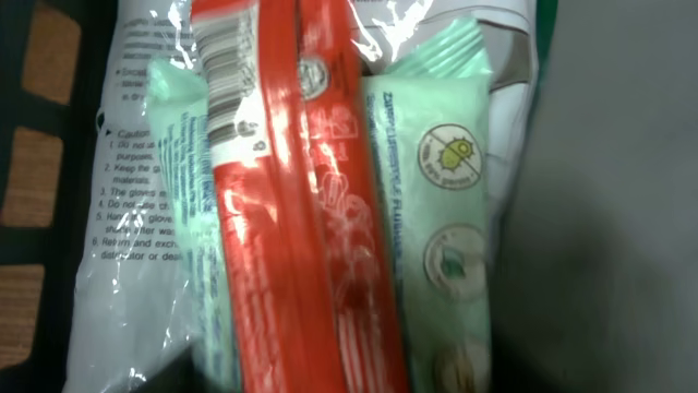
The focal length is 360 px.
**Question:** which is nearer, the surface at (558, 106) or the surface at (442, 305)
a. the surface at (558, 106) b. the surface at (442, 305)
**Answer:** b

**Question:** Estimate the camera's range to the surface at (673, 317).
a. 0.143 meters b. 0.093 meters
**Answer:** b

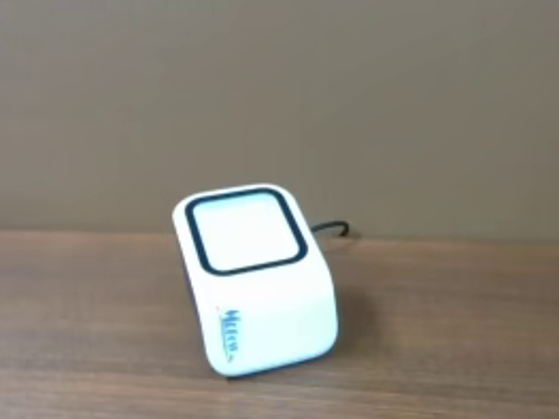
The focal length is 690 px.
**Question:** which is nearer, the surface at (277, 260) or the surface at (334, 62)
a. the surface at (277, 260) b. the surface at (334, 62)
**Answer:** a

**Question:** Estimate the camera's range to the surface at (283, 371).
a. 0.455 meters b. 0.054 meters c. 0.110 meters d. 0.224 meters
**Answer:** a

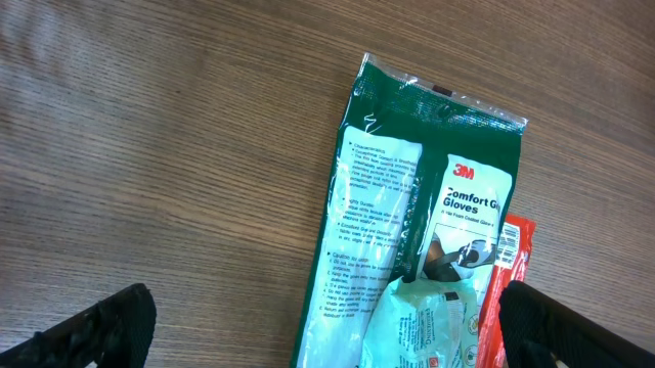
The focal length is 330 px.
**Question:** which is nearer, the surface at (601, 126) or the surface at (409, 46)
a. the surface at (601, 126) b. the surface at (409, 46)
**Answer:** b

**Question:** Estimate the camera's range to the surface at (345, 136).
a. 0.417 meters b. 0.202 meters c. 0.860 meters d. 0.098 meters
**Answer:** b

